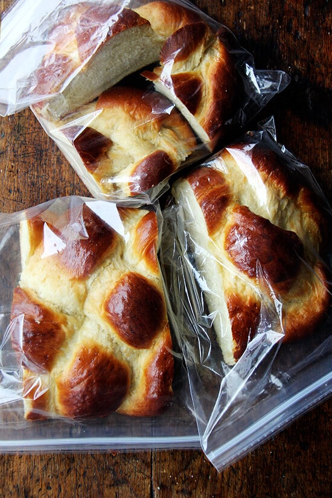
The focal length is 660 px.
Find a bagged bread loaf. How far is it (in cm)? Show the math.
Position in the image: (92, 313)
Edge pixels: (84, 203), (97, 415)
Size in the image = √((97 - 84)² + (415 - 203)²) = 212 px
Real size ≈ 19.5 cm
Distance = focal length · real size / size in the image = 660 · 19.5 / 212 = 60.7 cm
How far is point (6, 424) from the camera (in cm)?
62.6
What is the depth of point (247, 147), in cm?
65.8
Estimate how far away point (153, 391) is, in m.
0.613
